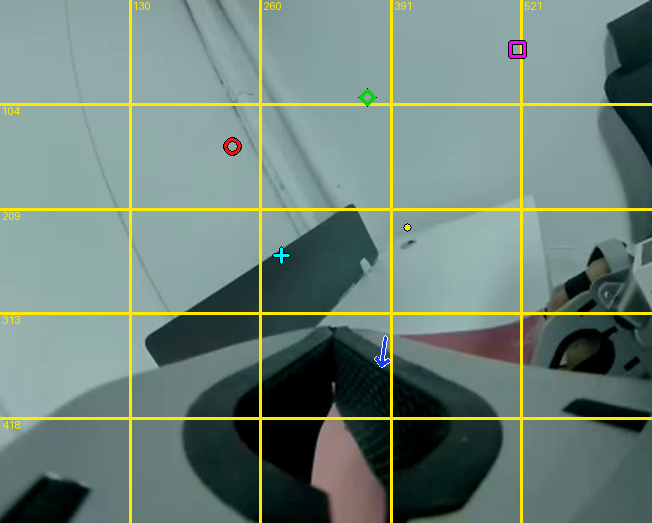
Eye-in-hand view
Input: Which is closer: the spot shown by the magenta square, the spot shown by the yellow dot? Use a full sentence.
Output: In the comparison between the spot shown by the magenta square and the spot shown by the yellow dot, the closer to the camera is the spot shown by the magenta square.
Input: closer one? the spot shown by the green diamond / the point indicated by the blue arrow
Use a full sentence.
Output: Out of the spot shown by the green diamond and the point indicated by the blue arrow, closest to the camera is the point indicated by the blue arrow.
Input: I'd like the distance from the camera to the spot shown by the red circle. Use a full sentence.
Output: Measured from the camera, the spot shown by the red circle is 807 mm away.
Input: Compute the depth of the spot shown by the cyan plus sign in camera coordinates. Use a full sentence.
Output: The distance between the lens and the spot shown by the cyan plus sign is 689 mm.
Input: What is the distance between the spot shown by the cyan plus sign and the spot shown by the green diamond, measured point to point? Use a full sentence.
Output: Measured in 3D, the distance from the spot shown by the cyan plus sign to the spot shown by the green diamond is 662 mm.
